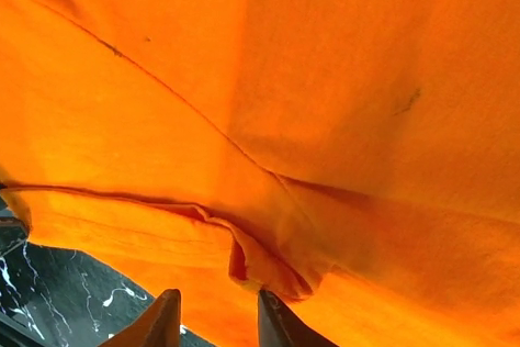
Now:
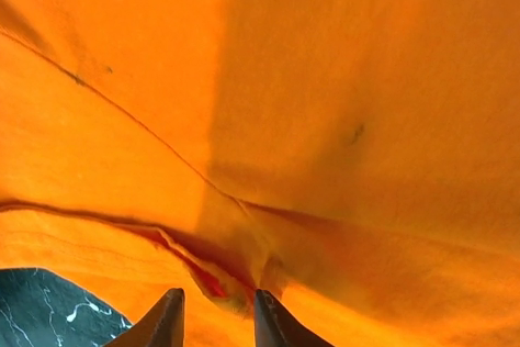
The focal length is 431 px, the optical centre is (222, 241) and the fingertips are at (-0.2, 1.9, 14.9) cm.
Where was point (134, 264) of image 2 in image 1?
[170, 245]
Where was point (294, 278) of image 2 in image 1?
[337, 262]
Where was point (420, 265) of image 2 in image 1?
[479, 248]
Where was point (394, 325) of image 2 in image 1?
[447, 317]
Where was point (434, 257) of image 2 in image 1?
[497, 239]
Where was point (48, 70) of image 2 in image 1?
[87, 42]
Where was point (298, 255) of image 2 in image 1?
[343, 236]
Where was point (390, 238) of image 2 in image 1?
[445, 218]
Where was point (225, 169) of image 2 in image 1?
[266, 142]
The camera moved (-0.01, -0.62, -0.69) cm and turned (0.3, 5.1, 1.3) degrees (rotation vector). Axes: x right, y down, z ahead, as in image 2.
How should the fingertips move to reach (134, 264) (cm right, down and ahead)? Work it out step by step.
In image 1: (170, 245)
Lens distortion: small
Corrected for the turn = (170, 245) rotated by (-0.3, -5.1, -1.3) degrees = (131, 249)
Shift in y = 249 - 264 = -15 px
Pixels from centre = 249 - 241 = 8 px
Depth = (focal length * move down - pixels from centre * move ahead) / shift = (431 * (-0.62) - 8 * (-0.69)) / (-15) = (-267.22 - (-5.52)) / (-15) = -261.7 / (-15) = 17.4 cm
Right of the camera = (x - centre x) * depth / focal length = (134 - 222) * 17.4 / 431 = -3.6 cm
Down from the camera = (y - centre y) * depth / focal length = (264 - 241) * 17.4 / 431 = 0.9 cm
Offset = (right, down, depth) - fingertips = (-3.6, 0.9, 17.4) - (-0.2, 1.9, 14.9) = (-3.4, -1.0, 2.5) cm
Is that point where the fingertips would close? no
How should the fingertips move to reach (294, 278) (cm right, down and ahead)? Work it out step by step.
In image 1: (337, 262)
Lens distortion: small
Corrected for the turn = (337, 262) rotated by (-0.3, -5.1, -1.3) degrees = (297, 262)
Shift in y = 262 - 278 = -16 px
Pixels from centre = 262 - 241 = 21 px
Depth = (focal length * move down - pixels from centre * move ahead) / shift = (431 * (-0.62) - 21 * (-0.69)) / (-16) = (-267.22 - (-14.49)) / (-16) = -252.73 / (-16) = 15.8 cm
Right of the camera = (x - centre x) * depth / focal length = (294 - 222) * 15.8 / 431 = 2.6 cm
Down from the camera = (y - centre y) * depth / focal length = (278 - 241) * 15.8 / 431 = 1.4 cm
Offset = (right, down, depth) - fingertips = (2.6, 1.4, 15.8) - (-0.2, 1.9, 14.9) = (2.8, -0.5, 0.9) cm
Is that point where the fingertips would close? maybe
